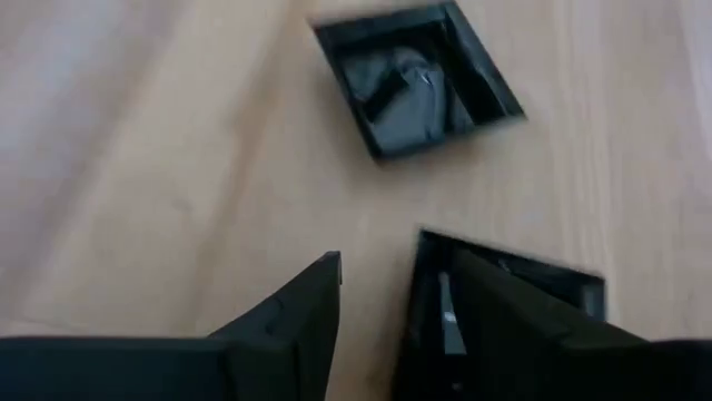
(1) The square plate seen at (418, 79): left or right of the hand?
Solution: right
(2) tcp to the square plate seen at (418, 79) along the approach axis, how far
Measure in cm. Leave out the unit.
Solution: 5.5
(3) vertical offset of the square plate seen at (418, 79) from the tool axis in the tool frame? Measure in cm. Leave out the unit. Count down as positive.
Solution: -5.1
